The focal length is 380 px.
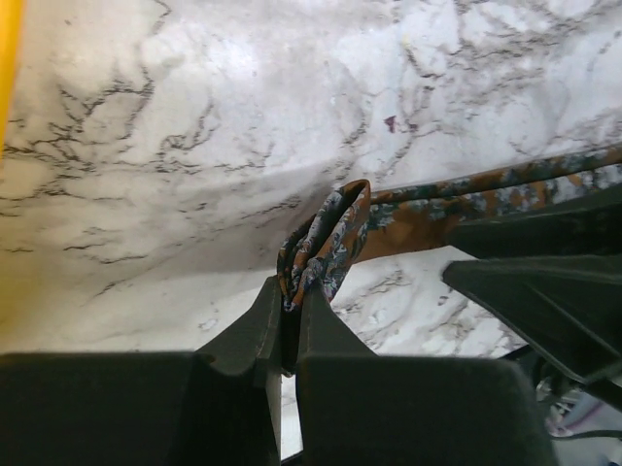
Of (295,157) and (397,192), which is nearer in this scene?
(295,157)

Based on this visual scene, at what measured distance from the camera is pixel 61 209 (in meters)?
0.14

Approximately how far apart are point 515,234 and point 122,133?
190mm

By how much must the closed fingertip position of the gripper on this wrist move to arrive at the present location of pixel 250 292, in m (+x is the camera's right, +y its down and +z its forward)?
(-0.026, 0.009, 0.044)

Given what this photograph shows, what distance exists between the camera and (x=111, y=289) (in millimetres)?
158

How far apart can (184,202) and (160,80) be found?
1.92 inches

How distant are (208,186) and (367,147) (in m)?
0.09

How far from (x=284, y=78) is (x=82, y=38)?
7.7cm

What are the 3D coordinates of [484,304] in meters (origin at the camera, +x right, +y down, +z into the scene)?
(0.085, 0.033, 0.189)

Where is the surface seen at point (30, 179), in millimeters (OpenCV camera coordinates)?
(-100, -21, 133)

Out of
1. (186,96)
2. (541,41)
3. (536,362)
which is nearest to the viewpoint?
(186,96)

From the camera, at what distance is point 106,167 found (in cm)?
14.4

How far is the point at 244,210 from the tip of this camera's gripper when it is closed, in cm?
5.0

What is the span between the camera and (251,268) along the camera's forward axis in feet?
0.62

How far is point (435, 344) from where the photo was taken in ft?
0.96

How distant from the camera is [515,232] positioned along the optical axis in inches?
7.76

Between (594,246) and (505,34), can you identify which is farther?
(505,34)

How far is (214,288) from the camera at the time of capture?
18.3 cm

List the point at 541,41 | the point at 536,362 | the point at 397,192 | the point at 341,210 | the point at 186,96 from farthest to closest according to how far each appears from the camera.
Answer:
the point at 536,362
the point at 541,41
the point at 397,192
the point at 341,210
the point at 186,96

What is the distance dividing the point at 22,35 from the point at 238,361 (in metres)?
0.13

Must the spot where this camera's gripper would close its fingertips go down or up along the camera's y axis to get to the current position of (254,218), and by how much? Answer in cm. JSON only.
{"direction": "up", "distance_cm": 2.8}

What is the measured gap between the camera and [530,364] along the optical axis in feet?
1.29

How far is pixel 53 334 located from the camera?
152 mm

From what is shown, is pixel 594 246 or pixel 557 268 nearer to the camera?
pixel 557 268

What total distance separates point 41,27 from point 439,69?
0.601 feet

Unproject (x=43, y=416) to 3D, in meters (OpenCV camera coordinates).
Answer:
(-0.022, 0.015, 0.031)

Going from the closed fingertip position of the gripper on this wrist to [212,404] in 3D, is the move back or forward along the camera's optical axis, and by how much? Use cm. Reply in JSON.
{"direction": "back", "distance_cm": 10.3}
